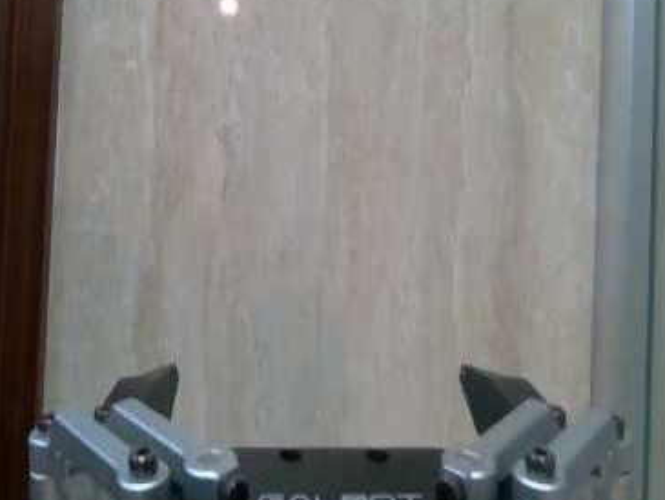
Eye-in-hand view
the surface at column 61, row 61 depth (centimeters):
52.3
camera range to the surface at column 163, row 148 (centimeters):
54.2
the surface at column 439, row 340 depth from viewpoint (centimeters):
59.6
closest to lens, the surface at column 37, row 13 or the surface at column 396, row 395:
surface at column 37, row 13
